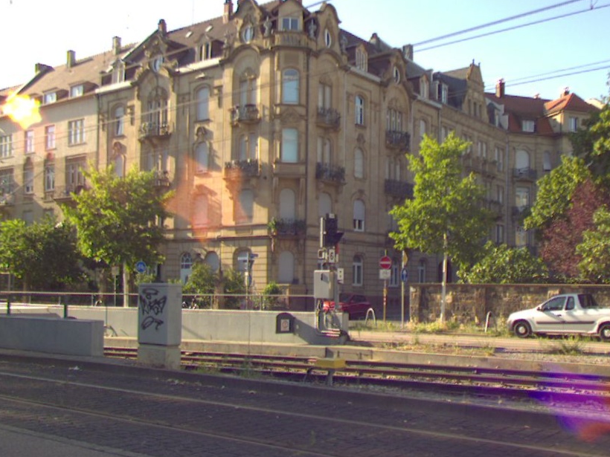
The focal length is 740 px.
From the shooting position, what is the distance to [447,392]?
12.4m

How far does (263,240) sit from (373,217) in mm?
10302

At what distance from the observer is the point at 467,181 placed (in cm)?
3008

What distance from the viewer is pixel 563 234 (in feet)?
114

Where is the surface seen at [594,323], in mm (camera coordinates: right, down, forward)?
(9385, 3025, 24160)

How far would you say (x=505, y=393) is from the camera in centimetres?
1180

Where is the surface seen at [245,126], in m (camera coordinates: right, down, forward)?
(-3.84, -6.32, 47.79)

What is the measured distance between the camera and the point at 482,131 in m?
67.9

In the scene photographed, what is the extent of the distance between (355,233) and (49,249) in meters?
20.9

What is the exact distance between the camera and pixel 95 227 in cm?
3809

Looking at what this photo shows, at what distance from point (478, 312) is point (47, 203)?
1648 inches

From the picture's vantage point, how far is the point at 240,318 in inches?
851

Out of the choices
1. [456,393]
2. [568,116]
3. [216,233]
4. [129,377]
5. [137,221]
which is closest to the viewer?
[129,377]

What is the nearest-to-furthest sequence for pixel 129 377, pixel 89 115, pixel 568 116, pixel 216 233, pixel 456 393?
pixel 129 377 < pixel 456 393 < pixel 216 233 < pixel 89 115 < pixel 568 116

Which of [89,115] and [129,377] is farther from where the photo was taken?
[89,115]

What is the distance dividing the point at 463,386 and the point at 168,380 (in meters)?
5.41

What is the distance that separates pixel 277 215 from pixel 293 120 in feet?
19.0

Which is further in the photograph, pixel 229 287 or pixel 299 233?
pixel 299 233

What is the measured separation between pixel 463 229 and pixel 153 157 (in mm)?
31387

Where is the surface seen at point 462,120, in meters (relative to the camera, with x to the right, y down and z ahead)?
(13.57, -9.06, 64.83)

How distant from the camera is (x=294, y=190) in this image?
1834 inches

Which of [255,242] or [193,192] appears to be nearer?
[255,242]

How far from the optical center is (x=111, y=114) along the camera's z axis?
56.7m
